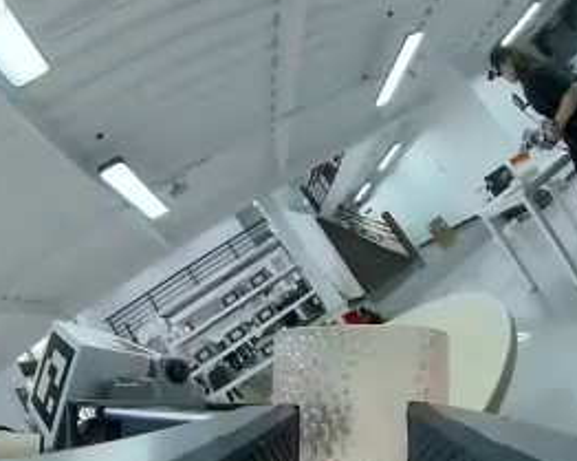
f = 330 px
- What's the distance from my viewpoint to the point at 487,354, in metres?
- 0.459 metres
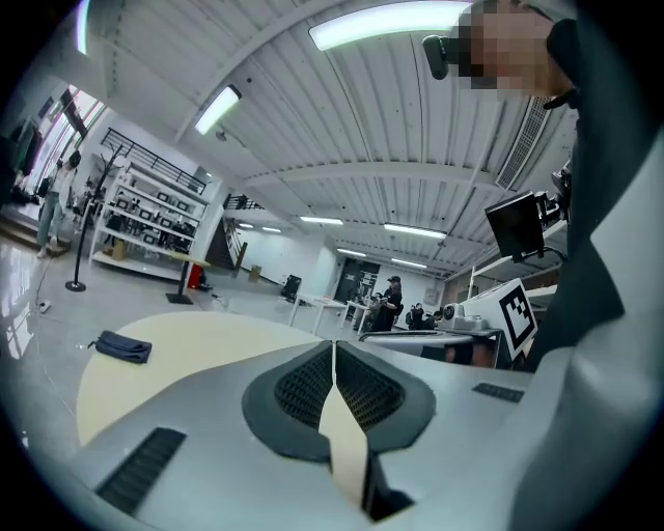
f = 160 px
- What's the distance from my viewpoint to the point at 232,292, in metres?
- 3.606 metres
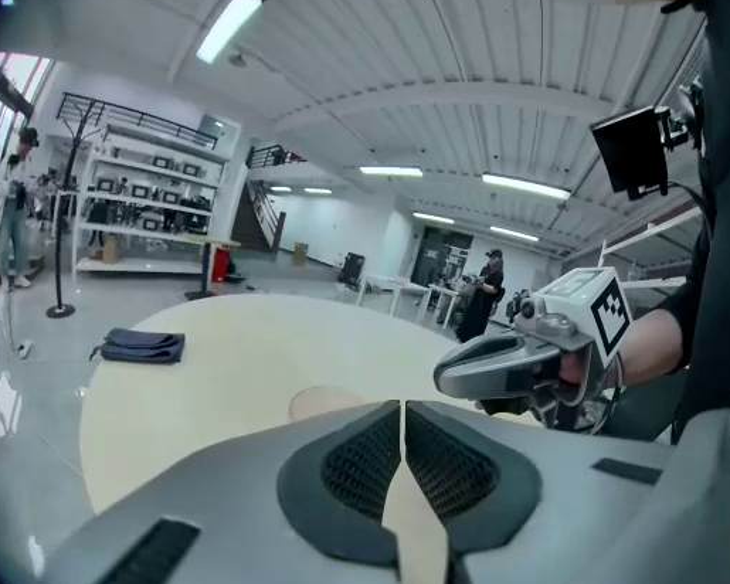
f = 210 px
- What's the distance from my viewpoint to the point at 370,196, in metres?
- 4.911 metres
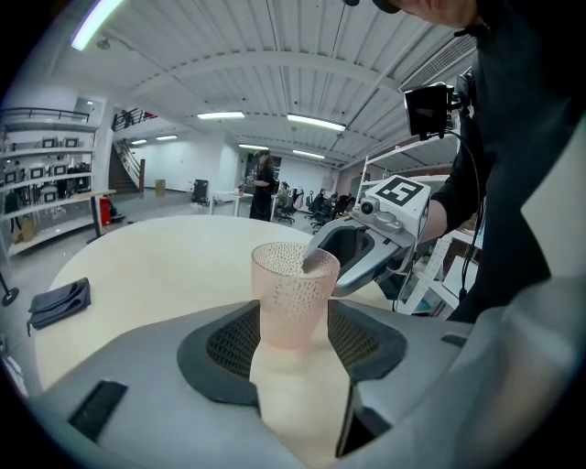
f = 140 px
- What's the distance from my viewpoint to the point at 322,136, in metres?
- 3.752 metres
